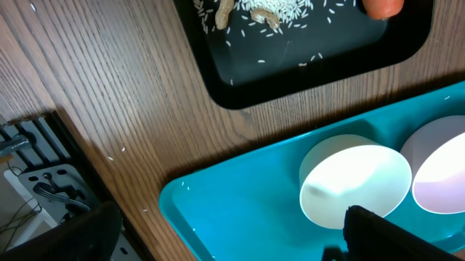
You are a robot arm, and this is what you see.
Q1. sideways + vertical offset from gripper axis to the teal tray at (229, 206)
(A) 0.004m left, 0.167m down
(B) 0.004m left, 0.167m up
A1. (A) 0.004m left, 0.167m down

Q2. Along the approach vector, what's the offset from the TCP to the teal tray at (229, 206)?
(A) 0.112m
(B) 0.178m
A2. (B) 0.178m

